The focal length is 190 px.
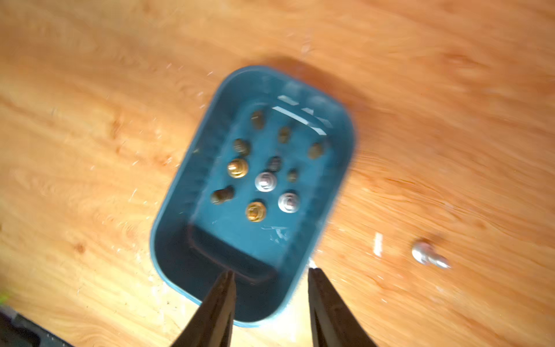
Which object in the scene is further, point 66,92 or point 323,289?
point 66,92

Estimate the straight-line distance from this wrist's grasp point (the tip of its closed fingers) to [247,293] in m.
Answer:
0.177

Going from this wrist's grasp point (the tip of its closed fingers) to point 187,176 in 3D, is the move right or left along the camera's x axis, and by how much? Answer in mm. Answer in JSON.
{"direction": "left", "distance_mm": 100}

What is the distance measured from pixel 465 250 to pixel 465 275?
3.0cm

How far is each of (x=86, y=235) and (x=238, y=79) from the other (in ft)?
1.003

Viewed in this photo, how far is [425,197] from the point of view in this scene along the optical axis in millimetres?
260

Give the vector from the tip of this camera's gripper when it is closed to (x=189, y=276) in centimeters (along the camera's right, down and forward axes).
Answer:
(-9.5, 6.5, 12.9)

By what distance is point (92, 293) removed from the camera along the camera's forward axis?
0.917ft

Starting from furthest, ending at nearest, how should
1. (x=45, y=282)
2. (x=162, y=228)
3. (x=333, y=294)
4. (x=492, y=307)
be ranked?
(x=45, y=282) → (x=492, y=307) → (x=162, y=228) → (x=333, y=294)

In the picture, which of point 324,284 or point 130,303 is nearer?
point 324,284

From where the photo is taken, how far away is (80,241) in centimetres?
28.5

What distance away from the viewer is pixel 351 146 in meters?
0.212

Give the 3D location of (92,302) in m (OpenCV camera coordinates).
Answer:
(-0.258, 0.180, 0.279)

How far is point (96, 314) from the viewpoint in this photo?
0.910ft

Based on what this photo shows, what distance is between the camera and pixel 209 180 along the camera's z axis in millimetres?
274

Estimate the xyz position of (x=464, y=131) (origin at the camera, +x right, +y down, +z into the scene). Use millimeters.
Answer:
(261, -47, 263)

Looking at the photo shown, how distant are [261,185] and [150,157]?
6.70 inches

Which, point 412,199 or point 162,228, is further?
point 412,199

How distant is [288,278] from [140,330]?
226mm

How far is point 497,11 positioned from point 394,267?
36.0cm

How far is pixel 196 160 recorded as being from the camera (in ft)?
0.761

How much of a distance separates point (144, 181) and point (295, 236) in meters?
0.230

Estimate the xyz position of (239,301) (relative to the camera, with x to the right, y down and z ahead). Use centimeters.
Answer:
(-3.7, 14.2, 22.2)

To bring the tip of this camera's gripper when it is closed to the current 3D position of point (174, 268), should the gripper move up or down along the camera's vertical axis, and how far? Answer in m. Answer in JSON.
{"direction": "down", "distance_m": 0.055}

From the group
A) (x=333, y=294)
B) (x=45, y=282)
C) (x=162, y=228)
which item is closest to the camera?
(x=333, y=294)

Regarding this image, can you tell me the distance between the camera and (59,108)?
30.0 cm

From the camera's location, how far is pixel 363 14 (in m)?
0.281
